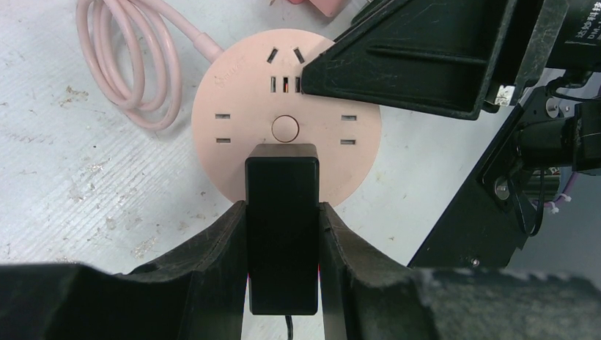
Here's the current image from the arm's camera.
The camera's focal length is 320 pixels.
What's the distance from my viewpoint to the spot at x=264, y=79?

In this image, the depth of the spot at x=264, y=79 is roughly 0.161 m.

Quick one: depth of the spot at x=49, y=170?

In this image, the depth of the spot at x=49, y=170 is roughly 0.238 m.

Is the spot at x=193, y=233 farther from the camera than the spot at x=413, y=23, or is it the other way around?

Comparing the spot at x=413, y=23 and the spot at x=193, y=233, the more distant object is the spot at x=193, y=233.

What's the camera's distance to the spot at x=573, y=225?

In this image, the depth of the spot at x=573, y=225 is roughly 0.490 m.

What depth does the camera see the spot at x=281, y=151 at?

The camera's distance to the spot at x=281, y=151 comes out to 0.140 m.

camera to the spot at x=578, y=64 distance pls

Looking through the camera, the spot at x=578, y=64 is about 0.157 m away.

